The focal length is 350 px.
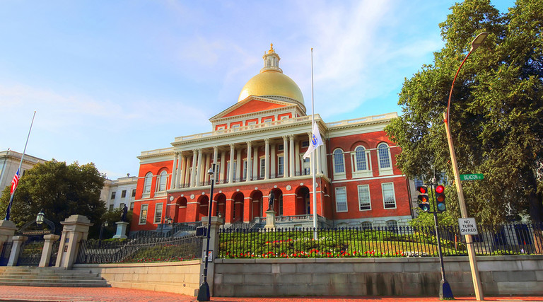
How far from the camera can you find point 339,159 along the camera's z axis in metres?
43.5

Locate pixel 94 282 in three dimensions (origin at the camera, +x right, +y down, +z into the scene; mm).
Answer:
(-8771, 6513, 17438)

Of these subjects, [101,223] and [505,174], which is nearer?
[505,174]

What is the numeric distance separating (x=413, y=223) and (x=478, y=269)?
21.2 m

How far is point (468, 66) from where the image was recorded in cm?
1958

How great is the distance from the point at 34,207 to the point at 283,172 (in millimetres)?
29555

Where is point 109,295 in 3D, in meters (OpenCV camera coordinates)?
(-6.27, 5.58, 13.61)

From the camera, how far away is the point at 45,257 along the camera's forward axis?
65.1 ft

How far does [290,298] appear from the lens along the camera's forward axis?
12812mm

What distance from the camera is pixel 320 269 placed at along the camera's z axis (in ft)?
43.8

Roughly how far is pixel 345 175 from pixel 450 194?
2196 cm

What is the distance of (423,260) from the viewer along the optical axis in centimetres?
1320

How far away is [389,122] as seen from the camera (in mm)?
41469

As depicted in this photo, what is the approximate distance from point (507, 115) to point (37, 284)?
24.7 metres

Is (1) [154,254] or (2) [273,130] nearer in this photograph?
(1) [154,254]

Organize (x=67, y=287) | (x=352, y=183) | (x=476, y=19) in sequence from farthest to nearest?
(x=352, y=183)
(x=476, y=19)
(x=67, y=287)

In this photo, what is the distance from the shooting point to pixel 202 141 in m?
47.3

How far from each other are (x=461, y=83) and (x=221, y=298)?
17602mm

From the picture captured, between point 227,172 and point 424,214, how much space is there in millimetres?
25614

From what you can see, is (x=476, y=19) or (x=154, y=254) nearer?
(x=154, y=254)

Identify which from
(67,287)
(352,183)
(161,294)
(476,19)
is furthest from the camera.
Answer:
(352,183)

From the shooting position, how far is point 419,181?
45938 millimetres

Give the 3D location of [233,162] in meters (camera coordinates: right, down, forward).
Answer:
(-4.95, 1.48, 46.06)
